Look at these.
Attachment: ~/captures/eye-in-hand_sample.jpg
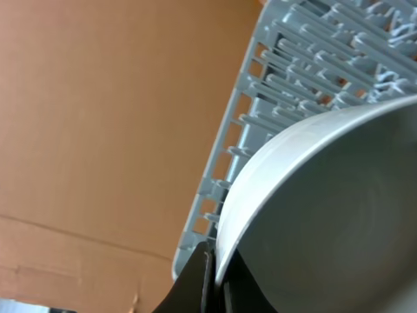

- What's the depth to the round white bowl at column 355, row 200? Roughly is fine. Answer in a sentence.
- The z-distance from the camera to the round white bowl at column 355, row 200 is 0.12 meters.
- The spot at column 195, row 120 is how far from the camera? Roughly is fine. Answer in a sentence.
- In this image, the depth of the spot at column 195, row 120 is roughly 0.65 meters.
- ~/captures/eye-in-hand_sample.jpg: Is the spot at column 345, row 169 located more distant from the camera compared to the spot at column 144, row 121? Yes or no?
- No
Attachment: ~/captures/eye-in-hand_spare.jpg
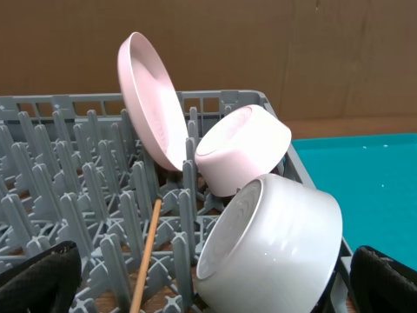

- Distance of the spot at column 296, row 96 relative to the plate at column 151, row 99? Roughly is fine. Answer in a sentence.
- The straight-line distance between the plate at column 151, row 99 and the spot at column 296, row 96 is 0.33 meters.
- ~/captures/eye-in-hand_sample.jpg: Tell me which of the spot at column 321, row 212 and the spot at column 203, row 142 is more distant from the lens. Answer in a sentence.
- Checking the spot at column 321, row 212 against the spot at column 203, row 142, the farther from the camera turns out to be the spot at column 203, row 142.
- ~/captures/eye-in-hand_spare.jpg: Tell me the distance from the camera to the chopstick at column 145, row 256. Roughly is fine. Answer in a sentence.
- Relative to the camera, the chopstick at column 145, row 256 sits at a depth of 0.27 meters.
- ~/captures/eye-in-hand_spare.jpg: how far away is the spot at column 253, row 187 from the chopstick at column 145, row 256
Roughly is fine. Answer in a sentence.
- The direct distance between the chopstick at column 145, row 256 and the spot at column 253, row 187 works out to 0.13 meters.
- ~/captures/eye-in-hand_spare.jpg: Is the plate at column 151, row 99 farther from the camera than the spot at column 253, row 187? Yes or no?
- Yes
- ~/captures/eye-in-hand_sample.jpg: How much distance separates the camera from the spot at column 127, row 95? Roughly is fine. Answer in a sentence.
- The camera is separated from the spot at column 127, row 95 by 0.61 meters.
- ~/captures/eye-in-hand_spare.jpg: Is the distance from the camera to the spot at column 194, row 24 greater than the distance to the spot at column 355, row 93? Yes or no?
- No
